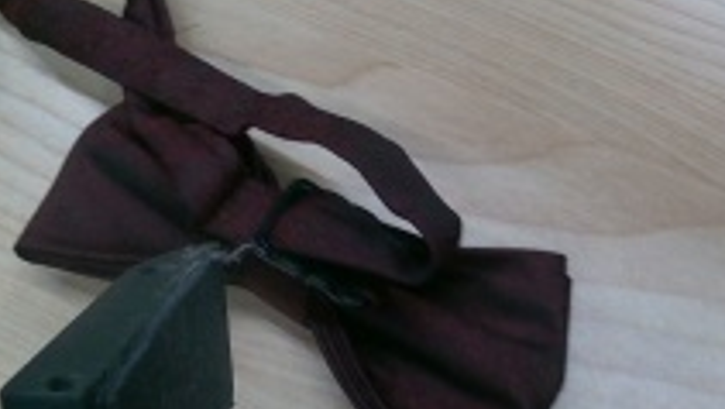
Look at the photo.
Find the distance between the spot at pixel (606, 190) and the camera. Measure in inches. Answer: 6.8 inches
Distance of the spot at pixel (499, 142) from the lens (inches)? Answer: 7.1 inches
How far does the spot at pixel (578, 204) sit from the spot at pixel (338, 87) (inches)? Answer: 2.6 inches
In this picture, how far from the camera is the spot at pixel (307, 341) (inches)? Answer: 6.6 inches
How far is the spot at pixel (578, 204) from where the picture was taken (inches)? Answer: 6.8 inches
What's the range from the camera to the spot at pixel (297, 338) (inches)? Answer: 6.6 inches
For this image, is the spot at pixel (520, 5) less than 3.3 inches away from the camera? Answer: no
